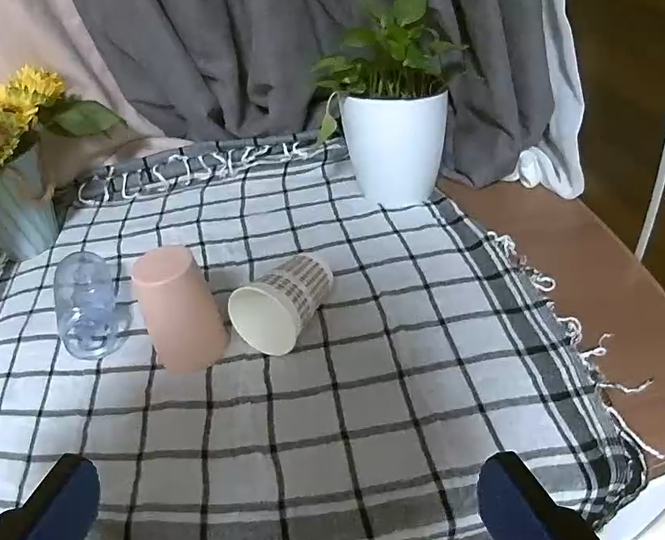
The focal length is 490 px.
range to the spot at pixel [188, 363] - 43.3cm.
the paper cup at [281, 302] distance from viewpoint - 41.7cm.
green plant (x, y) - [396, 143]
